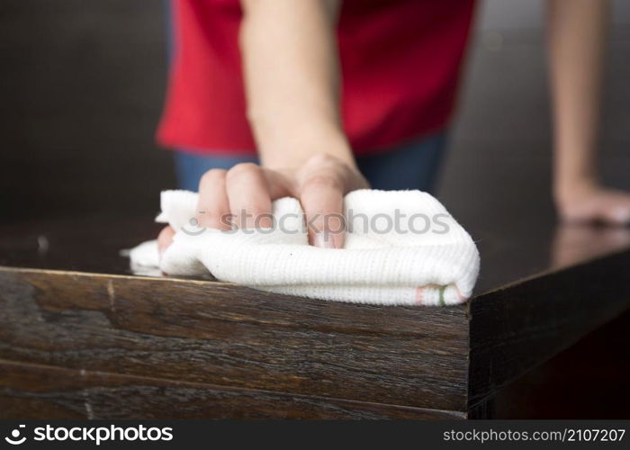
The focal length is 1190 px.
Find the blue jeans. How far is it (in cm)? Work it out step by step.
Position in the image: (372, 166)
Opposite edges: (177, 168), (439, 163)
Size in pixels = √((439 - 177)² + (168 - 163)²) = 262 px
True size ≈ 32.4 cm
Distance from the camera = focal length · true size / size in pixels = 1190 · 32.4 / 262 = 147.2 cm
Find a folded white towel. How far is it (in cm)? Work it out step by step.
Position in the image: (356, 271)
Opposite edges: (132, 249), (478, 257)
Size in pixels = √((478 - 132)² + (257 - 249)²) = 346 px
True size ≈ 20.7 cm
Distance from the camera = focal length · true size / size in pixels = 1190 · 20.7 / 346 = 71.2 cm
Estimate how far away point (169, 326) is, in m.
0.755
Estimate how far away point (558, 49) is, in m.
1.493
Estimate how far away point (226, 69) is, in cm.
136.8
